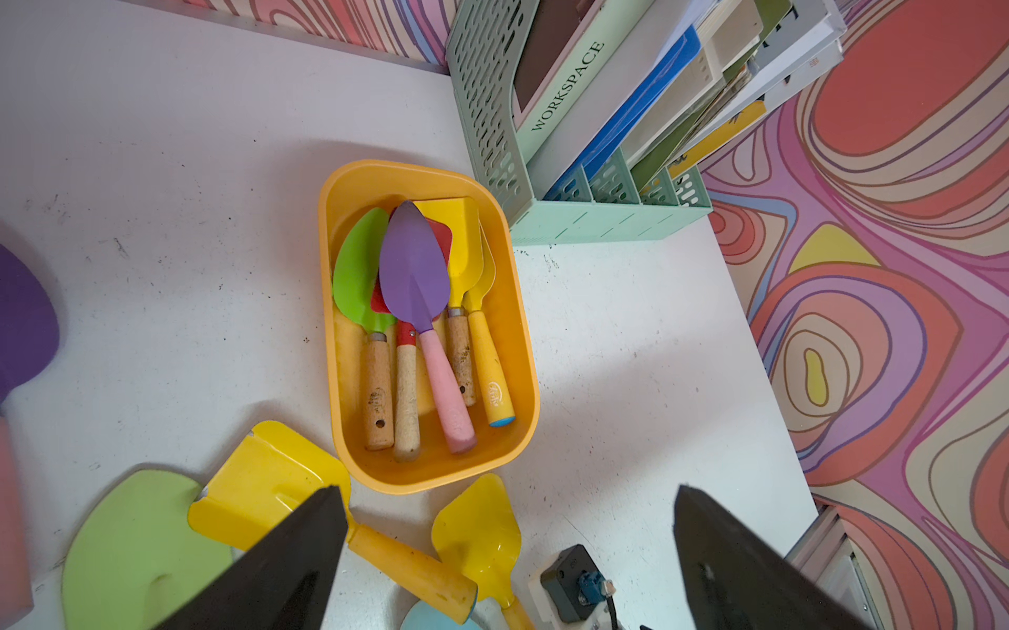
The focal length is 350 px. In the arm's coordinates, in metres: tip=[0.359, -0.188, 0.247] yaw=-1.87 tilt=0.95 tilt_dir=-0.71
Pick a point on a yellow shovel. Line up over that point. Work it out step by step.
Yellow shovel: pixel (481, 528)
Going straight down, the gripper lands at: (381, 479)
Error right in the picture ≈ 0.100 m
Error up in the picture ≈ -0.042 m
Picture right, in the arm's axes = (cos(yaw), sin(yaw)) = (cos(-1.87), sin(-1.87)) = (-0.295, -0.956)
Picture up, in the arm's axes = (-sin(yaw), cos(yaw)) = (0.956, -0.295)
Move = error right × picture right + error up × picture up = 0.100 × (-0.295, -0.956) + (-0.042) × (0.956, -0.295) = (-0.070, -0.083) m
Target = tip + move = (0.359, -0.188) + (-0.070, -0.083) = (0.289, -0.271) m
Length of the move = √((-0.070)² + (-0.083)²) = 0.109 m
Lined up before the move (within 0.02 m)? 0.109 ≥ 0.02, so no
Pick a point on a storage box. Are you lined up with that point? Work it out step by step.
Storage box: pixel (527, 349)
Going straight down, the gripper lands at: (381, 479)
Error right in the picture ≈ 0.114 m
Error up in the picture ≈ 0.096 m
Picture right, in the arm's axes = (cos(yaw), sin(yaw)) = (cos(-1.87), sin(-1.87)) = (-0.295, -0.956)
Picture up, in the arm's axes = (-sin(yaw), cos(yaw)) = (0.956, -0.295)
Move = error right × picture right + error up × picture up = 0.114 × (-0.295, -0.956) + 0.096 × (0.956, -0.295) = (0.058, -0.137) m
Target = tip + move = (0.359, -0.188) + (0.058, -0.137) = (0.417, -0.325) m
Length of the move = √(0.058² + (-0.137)²) = 0.149 m
Lined up (within 0.02 m)? 0.149 ≥ 0.02, so no
